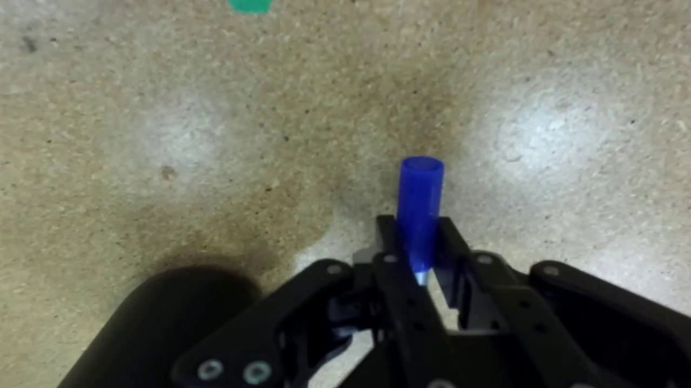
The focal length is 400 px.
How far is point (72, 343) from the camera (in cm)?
24.3
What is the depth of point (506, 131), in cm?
16.4
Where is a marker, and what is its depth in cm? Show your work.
Position in the image: (421, 181)
Edges: (396, 218), (437, 222)
Size in pixels = √((437 − 396)² + (222 − 218)²) = 41 px
Physical size ≈ 1.6 cm
Distance from the camera = focal length × physical size / size in pixels = 400 × 1.6 / 41 = 15.6 cm
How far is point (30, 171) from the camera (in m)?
0.183
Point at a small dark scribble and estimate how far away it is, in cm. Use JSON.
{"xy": [29, 43], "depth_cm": 15.5}
